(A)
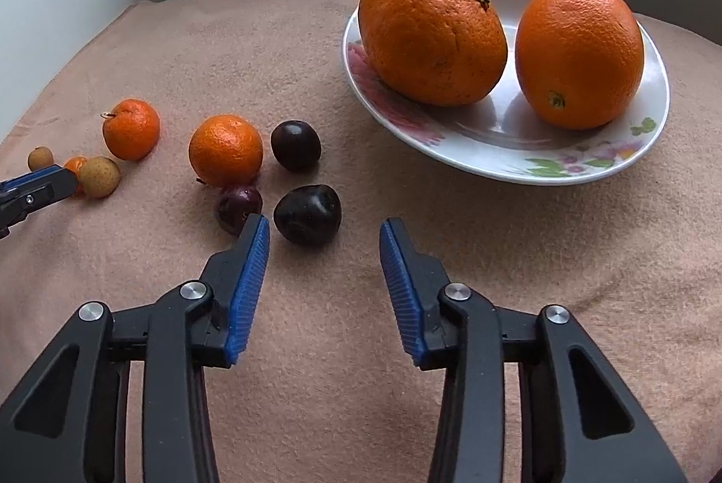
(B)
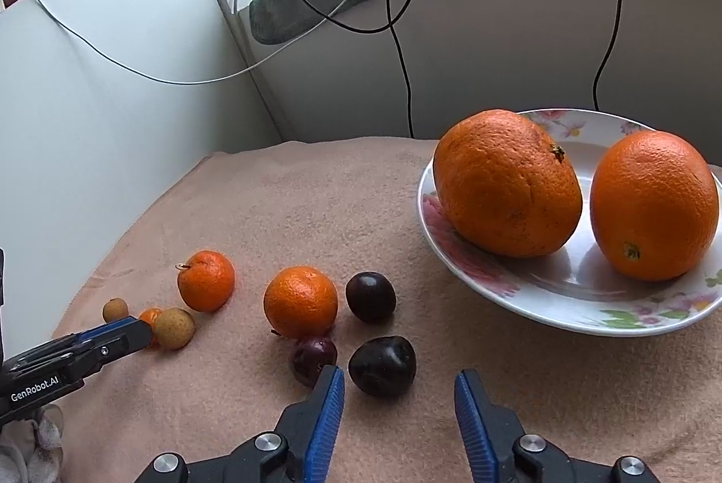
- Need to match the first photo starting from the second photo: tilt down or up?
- down
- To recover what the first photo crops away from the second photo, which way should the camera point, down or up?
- up
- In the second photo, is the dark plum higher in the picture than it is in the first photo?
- no
